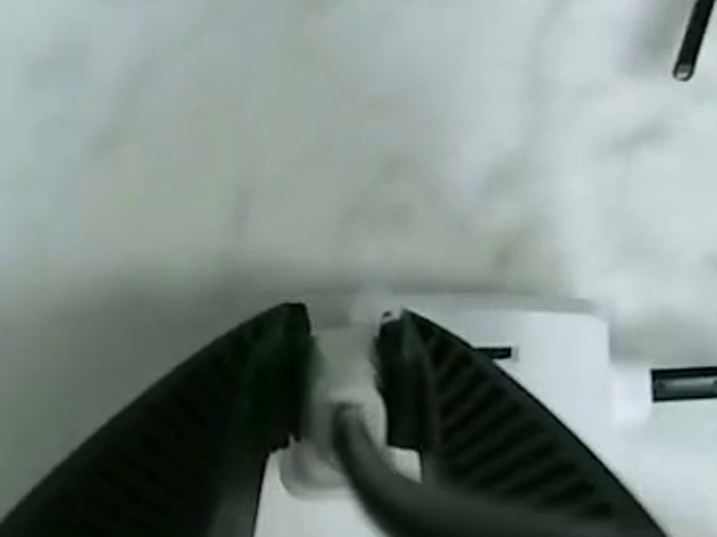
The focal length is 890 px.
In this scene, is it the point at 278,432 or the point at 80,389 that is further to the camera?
the point at 80,389

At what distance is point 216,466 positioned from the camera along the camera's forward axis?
10.2 cm

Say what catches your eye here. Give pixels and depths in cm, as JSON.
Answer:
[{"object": "small white plug", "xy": [331, 387], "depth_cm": 12.6}, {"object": "white block", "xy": [504, 333], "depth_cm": 14.3}]

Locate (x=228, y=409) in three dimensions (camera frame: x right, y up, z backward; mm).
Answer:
(-16, -17, -112)

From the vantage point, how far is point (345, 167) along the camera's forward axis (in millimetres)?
148

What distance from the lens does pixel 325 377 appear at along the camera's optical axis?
12.7cm

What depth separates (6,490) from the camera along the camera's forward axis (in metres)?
0.15

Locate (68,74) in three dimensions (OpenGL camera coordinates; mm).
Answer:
(-48, 32, -147)

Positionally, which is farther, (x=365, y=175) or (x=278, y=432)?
(x=365, y=175)

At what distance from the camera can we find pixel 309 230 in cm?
14.8

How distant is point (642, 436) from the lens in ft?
0.49

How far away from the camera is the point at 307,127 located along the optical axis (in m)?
0.15

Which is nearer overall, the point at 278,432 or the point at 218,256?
the point at 278,432

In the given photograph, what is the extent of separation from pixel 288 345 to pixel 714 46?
0.09m

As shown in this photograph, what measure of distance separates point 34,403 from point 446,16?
0.304 ft

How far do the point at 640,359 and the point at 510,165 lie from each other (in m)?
0.04

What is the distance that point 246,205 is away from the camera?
148 mm
